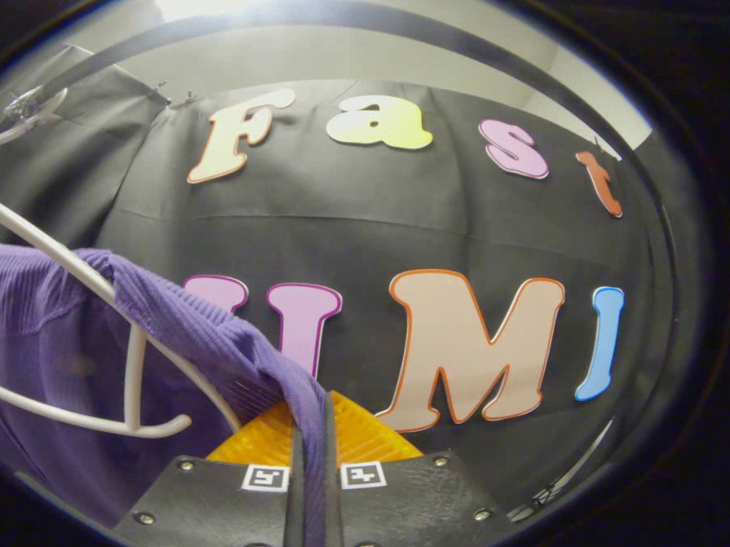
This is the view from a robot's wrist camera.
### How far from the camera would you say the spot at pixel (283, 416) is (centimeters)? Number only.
9.3

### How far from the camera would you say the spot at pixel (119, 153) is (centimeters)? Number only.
39.7

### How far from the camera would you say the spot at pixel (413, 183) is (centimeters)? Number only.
46.0

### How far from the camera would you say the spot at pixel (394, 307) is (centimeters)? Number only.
38.2

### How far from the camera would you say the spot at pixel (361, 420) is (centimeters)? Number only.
9.4

